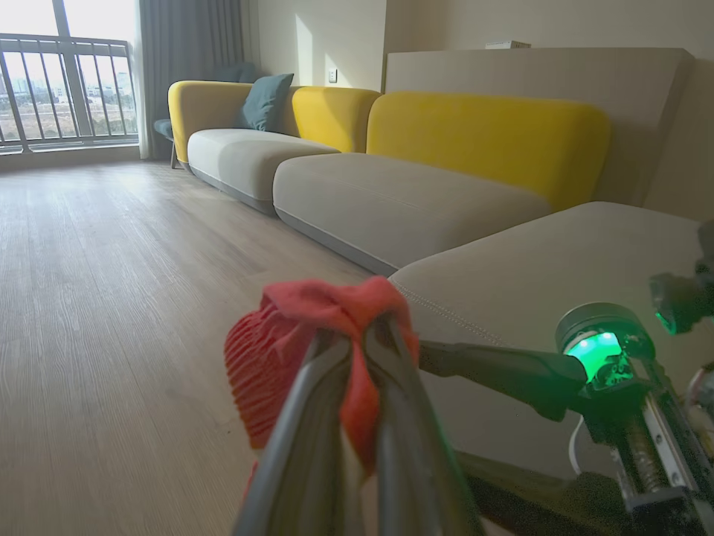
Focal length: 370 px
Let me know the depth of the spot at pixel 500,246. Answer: Approx. 0.75 meters
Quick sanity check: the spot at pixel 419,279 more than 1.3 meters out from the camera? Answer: No
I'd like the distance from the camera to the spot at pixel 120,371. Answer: Approx. 0.92 meters
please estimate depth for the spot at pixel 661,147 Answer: Approx. 1.39 meters
